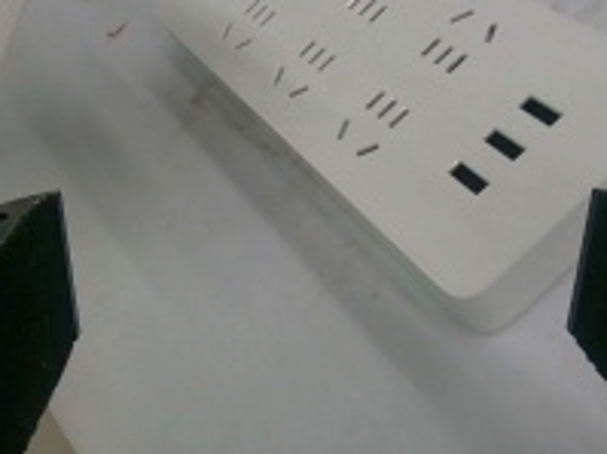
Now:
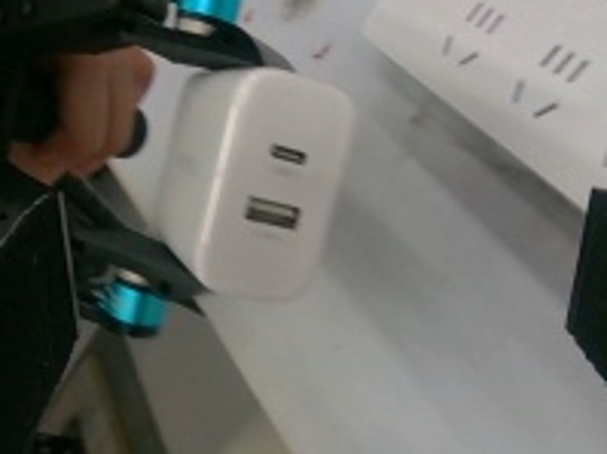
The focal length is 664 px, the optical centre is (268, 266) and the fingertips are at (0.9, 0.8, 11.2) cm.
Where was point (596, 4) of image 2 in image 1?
[345, 13]
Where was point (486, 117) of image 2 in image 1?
[252, 95]
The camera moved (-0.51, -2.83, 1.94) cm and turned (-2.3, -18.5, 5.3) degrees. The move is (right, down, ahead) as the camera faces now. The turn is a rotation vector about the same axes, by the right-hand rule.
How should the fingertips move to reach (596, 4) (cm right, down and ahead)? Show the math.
Match in image 1: (345, 13)
Lens distortion: small
Corrected for the turn = (345, 13) rotated by (2.3, 18.5, -5.3) degrees = (553, -60)
Parallax in y = -60 − 4 = -64 px
Pixels from centre = -60 − 266 = -326 px
Depth = (focal length × move down − pixels from centre × move ahead) / parallax = (664 × (-2.83) − (-326) × 1.94) / (-64) = (-1879.12 − (-632.44)) / (-64) = -1246.68 / (-64) = 19.5 cm
Right of the camera = (x − centre x) × depth / focal length = (596 − 268) × 19.5 / 664 = 9.6 cm
Down from the camera = (y − centre y) × depth / focal length = (4 − 266) × 19.5 / 664 = -7.7 cm
Offset = (right, down, depth) − fingertips = (9.6, -7.7, 19.5) − (0.9, 0.8, 11.2) = (8.7, -8.5, 8.3) cm
Would the fingertips close on that exact spot? no
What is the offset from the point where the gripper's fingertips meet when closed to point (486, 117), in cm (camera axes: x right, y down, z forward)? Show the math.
Match in image 1: (252, 95)
Lens distortion: small
Corrected for the turn = (252, 95) rotated by (2.3, 18.5, -5.3) degrees = (455, 50)
Parallax in y = 50 − 117 = -67 px
Pixels from centre = 50 − 266 = -216 px
Depth = (focal length × move down − pixels from centre × move ahead) / parallax = (664 × (-2.83) − (-216) × 1.94) / (-67) = (-1879.12 − (-419.04)) / (-67) = -1460.08 / (-67) = 21.8 cm
Right of the camera = (x − centre x) × depth / focal length = (486 − 268) × 21.8 / 664 = 7.2 cm
Down from the camera = (y − centre y) × depth / focal length = (117 − 266) × 21.8 / 664 = -4.9 cm
Offset = (right, down, depth) − fingertips = (7.2, -4.9, 21.8) − (0.9, 0.8, 11.2) = (6.3, -5.7, 10.6) cm
Would the fingertips close on that exact spot? no
